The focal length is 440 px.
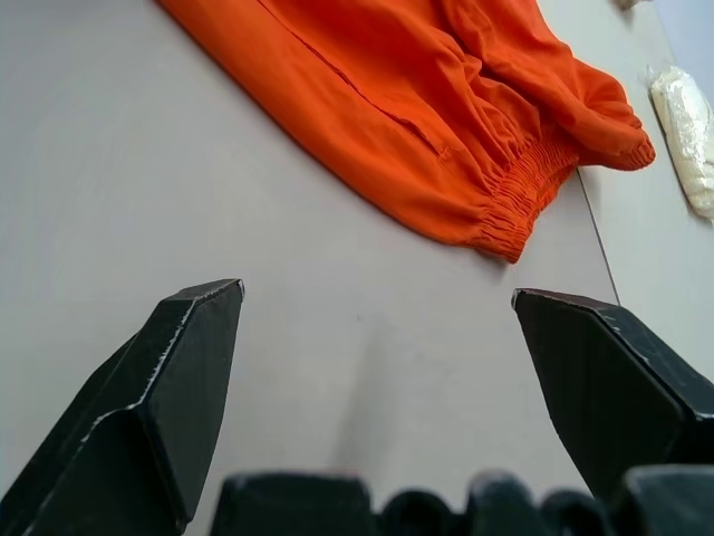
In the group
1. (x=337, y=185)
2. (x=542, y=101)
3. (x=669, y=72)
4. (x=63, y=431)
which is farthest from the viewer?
(x=669, y=72)

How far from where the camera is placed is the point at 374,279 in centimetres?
18.8

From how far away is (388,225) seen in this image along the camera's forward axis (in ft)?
0.675

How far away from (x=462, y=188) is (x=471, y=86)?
0.272ft

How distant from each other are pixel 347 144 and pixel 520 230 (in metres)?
0.105

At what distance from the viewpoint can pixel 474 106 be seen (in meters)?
0.249

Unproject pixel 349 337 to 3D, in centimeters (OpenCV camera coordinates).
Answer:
(-0.2, 2.7, 17.1)

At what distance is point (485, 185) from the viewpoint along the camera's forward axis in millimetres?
239

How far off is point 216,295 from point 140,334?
0.064 feet

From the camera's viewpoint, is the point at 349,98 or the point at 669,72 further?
the point at 669,72

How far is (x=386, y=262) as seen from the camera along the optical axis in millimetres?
196

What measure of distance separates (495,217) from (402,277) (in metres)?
0.071

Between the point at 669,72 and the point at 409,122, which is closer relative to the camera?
the point at 409,122

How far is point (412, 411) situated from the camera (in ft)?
0.580

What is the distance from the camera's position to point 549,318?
0.085 m

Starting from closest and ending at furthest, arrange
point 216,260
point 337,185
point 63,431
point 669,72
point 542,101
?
point 63,431
point 216,260
point 337,185
point 542,101
point 669,72

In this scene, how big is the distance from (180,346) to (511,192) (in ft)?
0.724

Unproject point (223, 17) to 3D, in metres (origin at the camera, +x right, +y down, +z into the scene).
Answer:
(-0.055, -0.104, 0.181)

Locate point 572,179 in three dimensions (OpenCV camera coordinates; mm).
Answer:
(164, -67, 330)

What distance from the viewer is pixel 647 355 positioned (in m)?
0.062

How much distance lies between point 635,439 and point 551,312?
2.7 centimetres

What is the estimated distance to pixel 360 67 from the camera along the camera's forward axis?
8.93 inches

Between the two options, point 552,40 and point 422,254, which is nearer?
point 422,254
